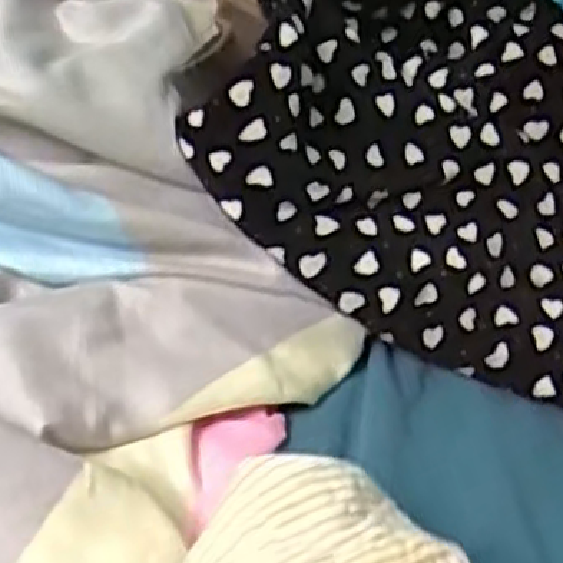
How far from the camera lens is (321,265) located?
522 millimetres

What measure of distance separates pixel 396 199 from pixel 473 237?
46mm

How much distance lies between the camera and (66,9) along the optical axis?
57.2 cm

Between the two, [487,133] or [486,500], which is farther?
[487,133]

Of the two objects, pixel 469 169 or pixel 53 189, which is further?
pixel 469 169

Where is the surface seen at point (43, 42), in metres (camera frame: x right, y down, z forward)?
(-0.125, -0.126, 0.550)

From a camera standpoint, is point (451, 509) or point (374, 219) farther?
point (374, 219)

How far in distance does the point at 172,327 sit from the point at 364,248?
105 mm

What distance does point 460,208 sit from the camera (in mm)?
571

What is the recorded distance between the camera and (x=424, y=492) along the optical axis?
47.8 cm

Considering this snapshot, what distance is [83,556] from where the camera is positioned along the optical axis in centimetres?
40.1

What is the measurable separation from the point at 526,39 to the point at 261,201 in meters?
0.210

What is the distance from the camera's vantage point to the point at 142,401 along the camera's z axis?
472mm

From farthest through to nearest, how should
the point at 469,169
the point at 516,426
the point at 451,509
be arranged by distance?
1. the point at 469,169
2. the point at 516,426
3. the point at 451,509

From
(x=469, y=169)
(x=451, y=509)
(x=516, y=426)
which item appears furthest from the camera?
(x=469, y=169)

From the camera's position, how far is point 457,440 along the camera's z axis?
507 millimetres

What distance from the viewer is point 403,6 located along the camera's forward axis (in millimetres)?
616

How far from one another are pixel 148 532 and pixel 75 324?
0.108 meters

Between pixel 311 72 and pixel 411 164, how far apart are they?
2.97 inches

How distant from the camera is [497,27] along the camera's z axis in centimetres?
62.2

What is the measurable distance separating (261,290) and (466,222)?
0.123m

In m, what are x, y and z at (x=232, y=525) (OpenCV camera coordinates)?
(-0.017, 0.089, 0.392)

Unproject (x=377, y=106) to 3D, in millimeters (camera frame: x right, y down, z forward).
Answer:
(53, -97, 571)
